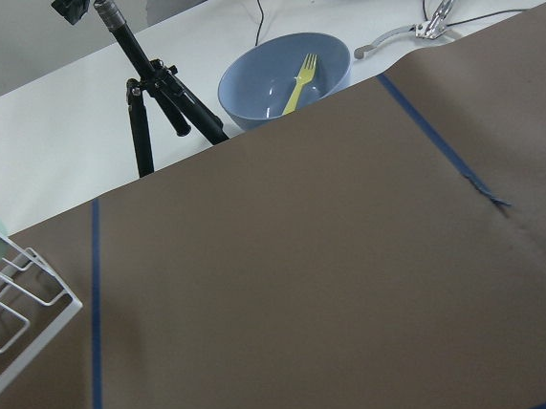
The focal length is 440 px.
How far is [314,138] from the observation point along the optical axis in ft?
1.70

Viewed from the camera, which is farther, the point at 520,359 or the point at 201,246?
the point at 201,246

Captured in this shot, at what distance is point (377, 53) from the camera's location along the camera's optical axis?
76.0 cm

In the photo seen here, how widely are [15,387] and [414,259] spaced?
1.318 feet

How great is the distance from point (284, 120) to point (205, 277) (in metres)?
0.23

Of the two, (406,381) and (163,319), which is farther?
(163,319)

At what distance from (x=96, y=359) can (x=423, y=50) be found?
508 millimetres

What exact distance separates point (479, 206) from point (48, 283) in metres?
0.46

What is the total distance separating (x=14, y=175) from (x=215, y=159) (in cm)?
53.1

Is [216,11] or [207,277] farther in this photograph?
[216,11]

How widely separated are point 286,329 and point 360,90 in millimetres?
312

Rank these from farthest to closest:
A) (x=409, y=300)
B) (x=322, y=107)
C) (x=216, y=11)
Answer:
(x=216, y=11) → (x=322, y=107) → (x=409, y=300)

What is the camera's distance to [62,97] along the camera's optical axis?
1.00 m

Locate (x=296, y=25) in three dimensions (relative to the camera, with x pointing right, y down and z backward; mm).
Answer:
(47, -353, -888)

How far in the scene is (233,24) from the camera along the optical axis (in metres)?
0.97

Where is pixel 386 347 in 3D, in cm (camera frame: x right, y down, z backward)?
(8.9, 11.2, -34.7)

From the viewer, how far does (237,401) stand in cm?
35.5

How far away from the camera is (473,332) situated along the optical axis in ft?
1.10

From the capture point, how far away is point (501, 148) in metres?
0.43

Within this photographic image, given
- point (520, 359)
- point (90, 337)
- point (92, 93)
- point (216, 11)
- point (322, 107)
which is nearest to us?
point (520, 359)

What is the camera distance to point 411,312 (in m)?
0.36

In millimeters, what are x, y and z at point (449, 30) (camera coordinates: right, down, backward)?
(287, -283, -736)

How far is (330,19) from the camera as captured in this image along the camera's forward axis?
0.86 m
